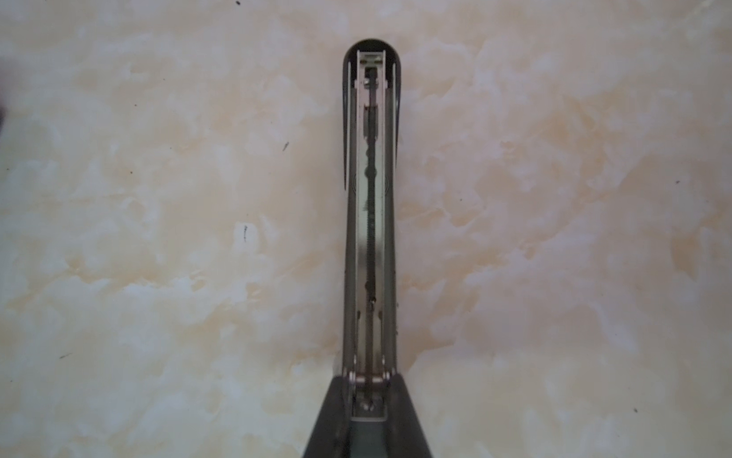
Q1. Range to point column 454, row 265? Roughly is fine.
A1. Depth: 15 cm.

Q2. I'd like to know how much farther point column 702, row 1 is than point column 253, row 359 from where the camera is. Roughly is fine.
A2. 3 cm, approximately.

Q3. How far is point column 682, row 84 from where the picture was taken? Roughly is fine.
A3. 17 cm.

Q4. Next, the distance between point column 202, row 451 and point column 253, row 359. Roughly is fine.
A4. They're about 4 cm apart.

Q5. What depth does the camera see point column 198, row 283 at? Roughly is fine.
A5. Maybe 15 cm.

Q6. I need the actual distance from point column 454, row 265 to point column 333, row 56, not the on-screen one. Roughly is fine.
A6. I'd say 13 cm.

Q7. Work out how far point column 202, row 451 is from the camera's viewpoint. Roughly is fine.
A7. That's 14 cm.

